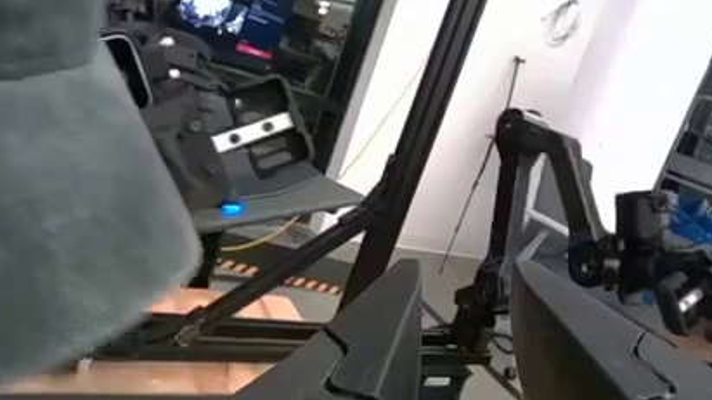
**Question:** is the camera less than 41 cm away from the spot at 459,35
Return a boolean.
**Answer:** false

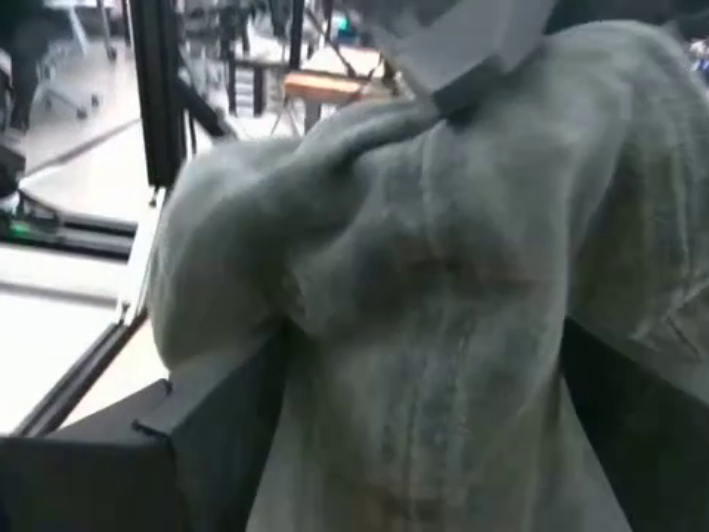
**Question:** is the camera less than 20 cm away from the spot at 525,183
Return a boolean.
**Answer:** true

